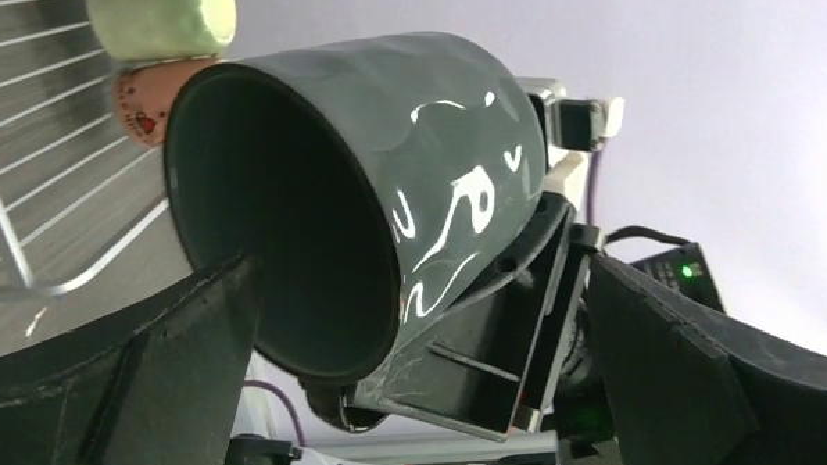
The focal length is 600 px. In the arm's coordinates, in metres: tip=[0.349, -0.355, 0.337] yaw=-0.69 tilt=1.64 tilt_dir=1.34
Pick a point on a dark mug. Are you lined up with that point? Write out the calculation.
Dark mug: pixel (357, 161)
Going straight down, the gripper lands at: (422, 261)
Error right in the image: about -0.030 m
Error up in the image: about -0.006 m, after correcting for the viewing angle (in raw pixels, the point is above the landing spot)
Image right, in the arm's axes = (cos(yaw), sin(yaw)) = (cos(-0.69), sin(-0.69)) = (0.771, -0.637)
Image up, in the arm's axes = (-sin(yaw), cos(yaw)) = (0.637, 0.771)
Move = error right * image right + error up * image up = -0.030 * (0.771, -0.637) + (-0.006) * (0.637, 0.771) = (-0.027, 0.014) m
Target = tip + move = (0.349, -0.355) + (-0.027, 0.014) = (0.322, -0.341) m
Distance to move = sqrt((-0.027)^2 + 0.014^2) = 0.030 m
Lined up (within 0.02 m)? 0.030 >= 0.02, so no
